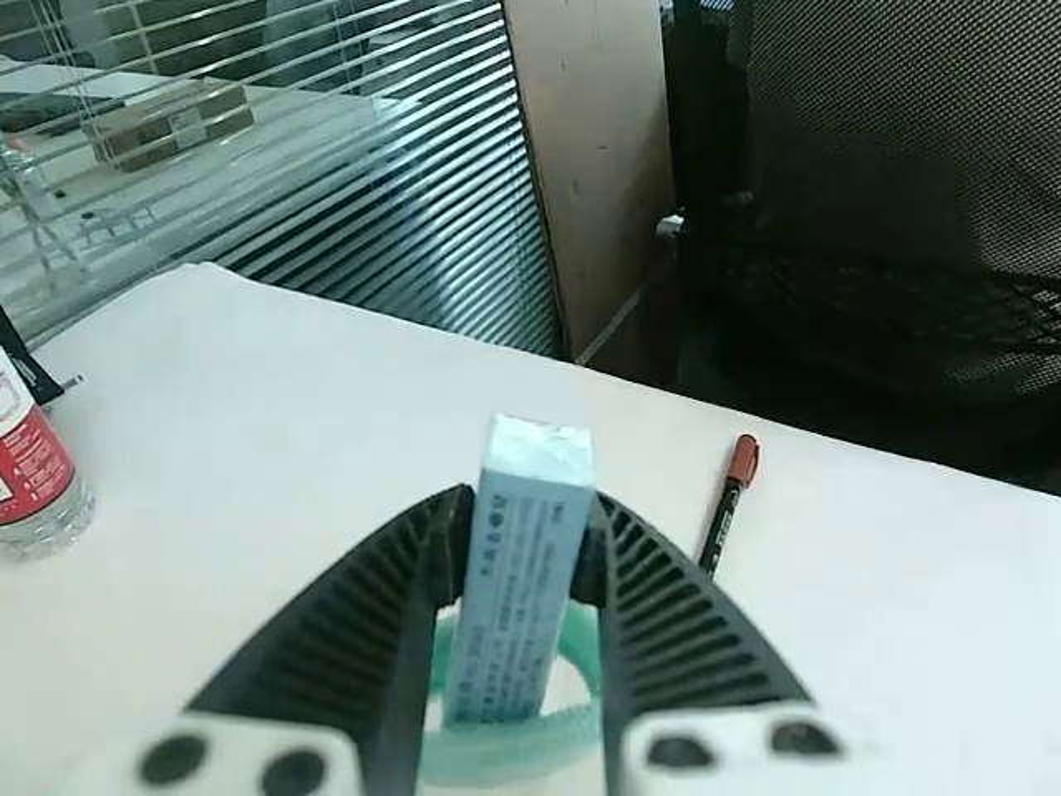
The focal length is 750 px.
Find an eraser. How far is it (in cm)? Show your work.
Location: (528, 564)
Edges: (468, 568), (570, 585)
Size in pixels = sqrt((570 - 468)**2 + (585 - 568)**2) = 103 px
Actual size ~ 1.7 cm
Distance = focal length * actual size / size in pixels = 750 * 1.7 / 103 = 12.4 cm
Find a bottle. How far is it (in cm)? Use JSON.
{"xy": [33, 465], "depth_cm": 41.4}
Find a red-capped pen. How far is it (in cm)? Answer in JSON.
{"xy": [725, 499], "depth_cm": 42.1}
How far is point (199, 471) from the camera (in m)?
0.478
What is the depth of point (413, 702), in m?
0.095
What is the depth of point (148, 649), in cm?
37.8
